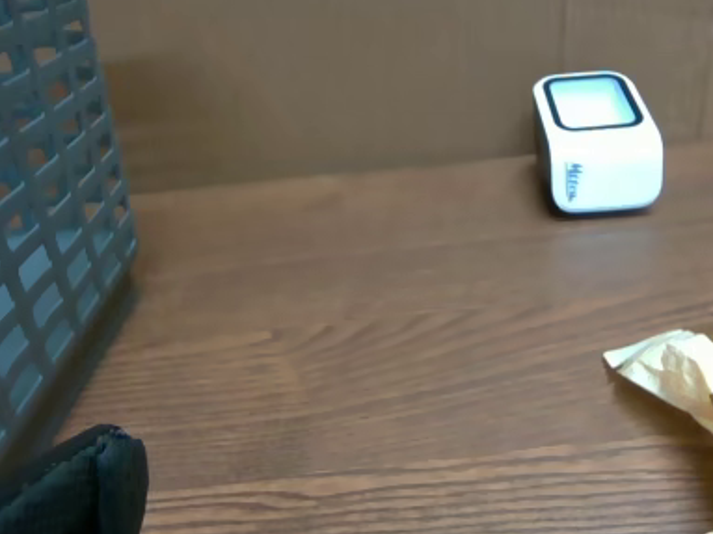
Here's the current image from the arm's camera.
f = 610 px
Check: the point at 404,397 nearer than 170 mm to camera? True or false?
False
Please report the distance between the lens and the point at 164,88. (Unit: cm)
60.0 cm
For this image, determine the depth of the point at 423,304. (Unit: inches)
16.2 in
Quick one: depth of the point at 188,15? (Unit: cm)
56.4 cm
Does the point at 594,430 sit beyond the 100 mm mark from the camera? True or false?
True
